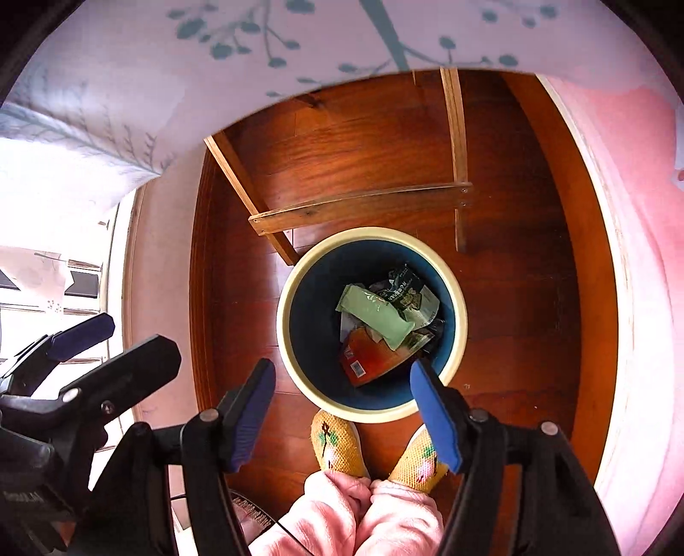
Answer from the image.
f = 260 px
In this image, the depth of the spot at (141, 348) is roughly 75 millimeters.
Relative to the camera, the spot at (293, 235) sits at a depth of 650 millimeters.
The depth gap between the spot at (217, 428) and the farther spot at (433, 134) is 475 millimeters.
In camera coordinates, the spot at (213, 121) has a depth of 63 millimeters.
